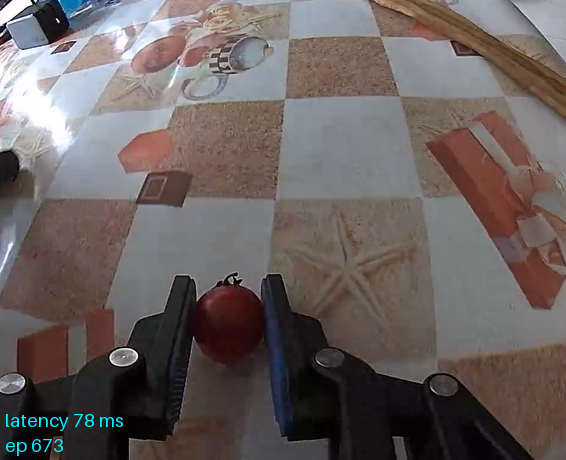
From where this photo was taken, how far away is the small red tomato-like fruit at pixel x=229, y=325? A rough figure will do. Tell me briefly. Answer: 0.11m from the camera.
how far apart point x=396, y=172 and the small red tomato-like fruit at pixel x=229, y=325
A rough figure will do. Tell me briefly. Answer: About 0.10m, straight-line.
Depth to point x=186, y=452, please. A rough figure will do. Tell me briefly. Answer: 0.10m or so.
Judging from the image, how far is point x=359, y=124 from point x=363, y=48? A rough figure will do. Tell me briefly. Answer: Looks like 0.07m.
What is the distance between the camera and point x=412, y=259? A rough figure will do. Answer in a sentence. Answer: I'd estimate 0.13m.
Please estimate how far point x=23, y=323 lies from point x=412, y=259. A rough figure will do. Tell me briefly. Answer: About 0.16m, straight-line.
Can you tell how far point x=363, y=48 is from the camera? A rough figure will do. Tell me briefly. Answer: Roughly 0.21m from the viewpoint.
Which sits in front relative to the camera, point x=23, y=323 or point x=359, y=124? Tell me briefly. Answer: Should be point x=23, y=323.
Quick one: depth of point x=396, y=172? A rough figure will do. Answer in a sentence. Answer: I'd estimate 0.15m.
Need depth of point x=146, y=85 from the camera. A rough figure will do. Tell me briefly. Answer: Somewhere near 0.21m.
